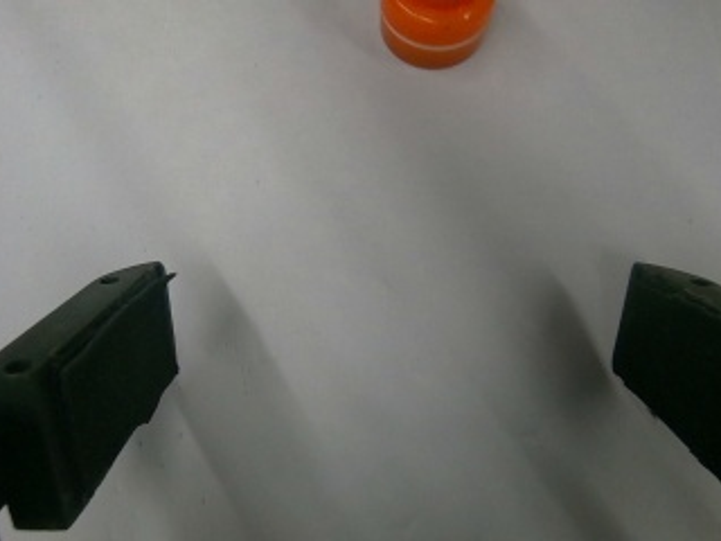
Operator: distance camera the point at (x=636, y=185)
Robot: 115 millimeters
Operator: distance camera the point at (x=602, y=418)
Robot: 104 millimeters
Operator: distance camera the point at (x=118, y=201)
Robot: 113 millimeters
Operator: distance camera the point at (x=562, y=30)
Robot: 124 millimeters
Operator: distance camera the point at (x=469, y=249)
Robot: 112 millimeters
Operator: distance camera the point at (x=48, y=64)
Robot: 121 millimeters
